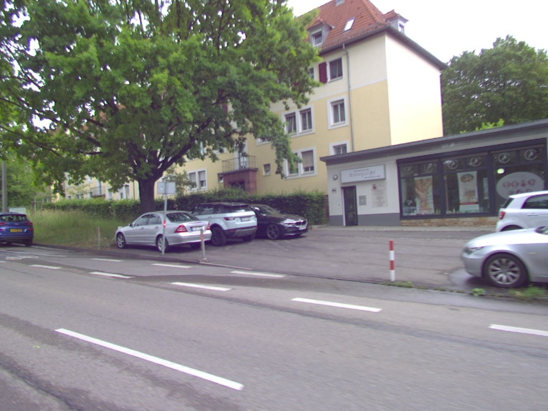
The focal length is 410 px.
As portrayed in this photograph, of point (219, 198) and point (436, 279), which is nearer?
point (436, 279)

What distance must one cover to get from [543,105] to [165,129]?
109 feet

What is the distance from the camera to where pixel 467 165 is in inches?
893

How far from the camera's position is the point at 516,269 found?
25.3 ft

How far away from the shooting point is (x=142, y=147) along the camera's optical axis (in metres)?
17.4

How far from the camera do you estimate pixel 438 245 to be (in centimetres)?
1374

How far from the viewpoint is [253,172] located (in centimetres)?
3045

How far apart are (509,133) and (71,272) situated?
1745 centimetres

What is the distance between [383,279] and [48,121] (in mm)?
18150

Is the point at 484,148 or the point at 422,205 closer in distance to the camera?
the point at 484,148

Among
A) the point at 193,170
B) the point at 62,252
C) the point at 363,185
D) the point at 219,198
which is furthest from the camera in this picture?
the point at 193,170

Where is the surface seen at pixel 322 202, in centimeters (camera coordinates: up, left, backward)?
(15, -266, -2282)

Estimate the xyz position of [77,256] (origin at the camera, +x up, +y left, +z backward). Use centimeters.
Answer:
(-189, 755, -1498)

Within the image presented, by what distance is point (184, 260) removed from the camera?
41.0 ft

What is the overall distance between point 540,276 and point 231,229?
9.74 metres

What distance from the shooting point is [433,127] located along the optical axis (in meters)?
29.5

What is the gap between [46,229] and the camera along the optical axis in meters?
24.6

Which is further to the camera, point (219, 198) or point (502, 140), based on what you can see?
point (219, 198)

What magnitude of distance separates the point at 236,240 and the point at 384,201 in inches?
365

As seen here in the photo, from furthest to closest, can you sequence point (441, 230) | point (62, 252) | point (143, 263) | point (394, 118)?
point (394, 118) → point (441, 230) → point (62, 252) → point (143, 263)

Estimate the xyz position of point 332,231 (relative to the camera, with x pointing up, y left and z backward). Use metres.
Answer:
(-1.30, -2.99, -21.21)

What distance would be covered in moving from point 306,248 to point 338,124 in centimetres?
1405

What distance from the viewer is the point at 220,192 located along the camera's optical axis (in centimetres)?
3323
